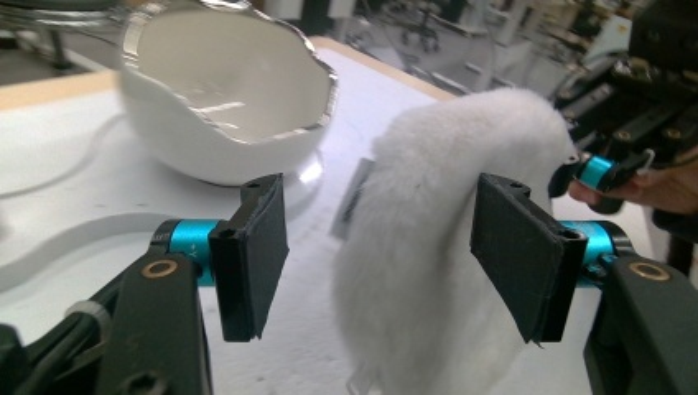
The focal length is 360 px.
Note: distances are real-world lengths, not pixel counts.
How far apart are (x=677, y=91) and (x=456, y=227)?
0.174 meters

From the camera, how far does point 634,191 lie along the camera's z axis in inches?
9.04

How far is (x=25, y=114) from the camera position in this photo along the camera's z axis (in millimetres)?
267

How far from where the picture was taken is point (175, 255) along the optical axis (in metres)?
0.072

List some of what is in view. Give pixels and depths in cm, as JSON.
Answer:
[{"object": "plush toy", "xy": [445, 247], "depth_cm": 12.2}]

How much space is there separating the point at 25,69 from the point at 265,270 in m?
1.978

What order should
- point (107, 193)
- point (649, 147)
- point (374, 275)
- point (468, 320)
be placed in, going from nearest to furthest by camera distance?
point (374, 275) < point (468, 320) < point (649, 147) < point (107, 193)

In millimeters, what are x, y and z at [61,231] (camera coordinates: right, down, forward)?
(-155, 18, 191)

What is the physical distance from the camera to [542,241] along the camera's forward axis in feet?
0.248

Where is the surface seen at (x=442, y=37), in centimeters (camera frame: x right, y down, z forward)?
(99.8, -173.1, 383.2)

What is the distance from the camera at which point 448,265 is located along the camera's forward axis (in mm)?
126

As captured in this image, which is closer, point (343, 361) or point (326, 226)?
point (343, 361)

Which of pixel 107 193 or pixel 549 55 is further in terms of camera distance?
pixel 549 55

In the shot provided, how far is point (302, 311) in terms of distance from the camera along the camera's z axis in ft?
0.677

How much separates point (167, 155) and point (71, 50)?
189.6 centimetres

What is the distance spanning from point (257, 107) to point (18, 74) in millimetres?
1749

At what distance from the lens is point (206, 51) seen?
250mm

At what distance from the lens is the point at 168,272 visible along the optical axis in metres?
0.067
